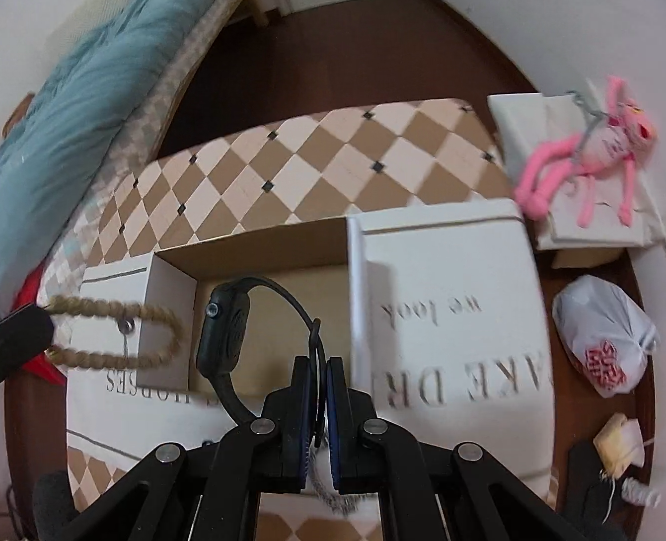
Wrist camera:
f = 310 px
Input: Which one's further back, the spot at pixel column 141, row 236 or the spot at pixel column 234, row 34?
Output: the spot at pixel column 234, row 34
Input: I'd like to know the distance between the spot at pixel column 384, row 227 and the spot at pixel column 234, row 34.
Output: about 219.1 centimeters
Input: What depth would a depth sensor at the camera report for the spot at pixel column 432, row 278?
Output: about 24.8 centimeters
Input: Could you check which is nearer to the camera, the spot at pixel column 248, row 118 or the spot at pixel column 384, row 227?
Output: the spot at pixel column 384, row 227
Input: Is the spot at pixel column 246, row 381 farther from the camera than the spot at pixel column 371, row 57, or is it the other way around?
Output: the spot at pixel column 371, row 57
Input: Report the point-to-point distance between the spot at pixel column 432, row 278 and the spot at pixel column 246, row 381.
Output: about 18.3 centimeters
